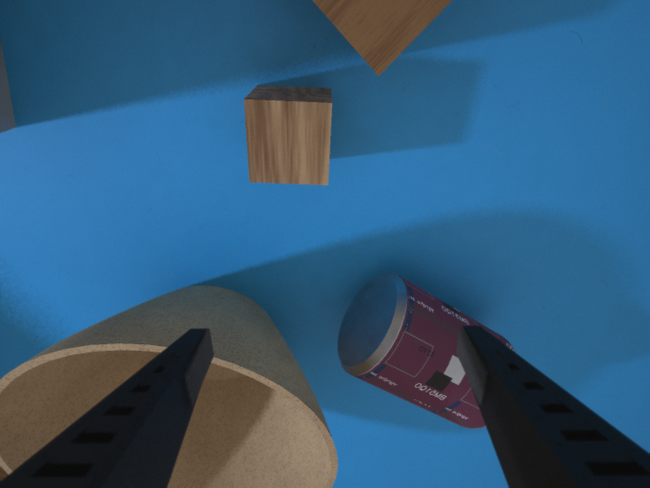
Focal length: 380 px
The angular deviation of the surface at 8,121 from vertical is 0 degrees.
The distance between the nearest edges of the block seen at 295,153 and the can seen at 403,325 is 8.4 cm.
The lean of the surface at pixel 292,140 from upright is 90 degrees.
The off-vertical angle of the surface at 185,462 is 25 degrees.
